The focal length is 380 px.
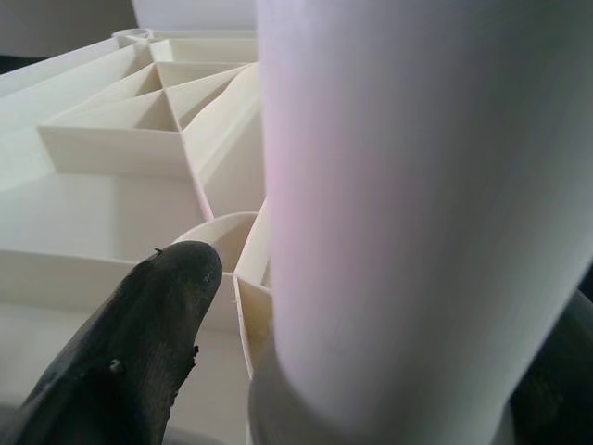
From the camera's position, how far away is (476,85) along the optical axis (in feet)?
0.137

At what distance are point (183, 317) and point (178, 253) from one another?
18 millimetres

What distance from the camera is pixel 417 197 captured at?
0.049 meters

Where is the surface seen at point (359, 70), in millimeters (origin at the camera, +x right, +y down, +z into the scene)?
(10, -23, 59)

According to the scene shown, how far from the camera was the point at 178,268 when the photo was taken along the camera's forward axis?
3.18 inches

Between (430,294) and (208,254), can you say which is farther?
(208,254)

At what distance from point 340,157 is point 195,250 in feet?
0.163

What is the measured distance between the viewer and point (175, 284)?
0.249 ft

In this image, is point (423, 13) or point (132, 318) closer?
point (423, 13)

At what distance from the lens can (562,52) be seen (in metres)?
0.039

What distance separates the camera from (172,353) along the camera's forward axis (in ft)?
0.229

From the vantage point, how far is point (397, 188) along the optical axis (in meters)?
0.050

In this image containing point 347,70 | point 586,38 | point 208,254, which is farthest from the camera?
point 208,254

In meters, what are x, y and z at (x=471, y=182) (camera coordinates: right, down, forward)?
(0.022, -0.004, 0.045)

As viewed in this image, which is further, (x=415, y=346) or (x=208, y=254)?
(x=208, y=254)

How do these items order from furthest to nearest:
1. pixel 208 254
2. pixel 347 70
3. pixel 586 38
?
pixel 208 254
pixel 347 70
pixel 586 38

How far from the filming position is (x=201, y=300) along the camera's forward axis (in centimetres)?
8.5

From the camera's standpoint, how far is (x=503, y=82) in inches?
1.62

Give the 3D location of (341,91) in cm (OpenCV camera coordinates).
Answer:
(0.8, -2.2, 6.4)

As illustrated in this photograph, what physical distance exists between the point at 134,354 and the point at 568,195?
6.8 cm

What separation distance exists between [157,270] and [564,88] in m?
0.074

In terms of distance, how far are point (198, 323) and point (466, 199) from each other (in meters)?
0.063
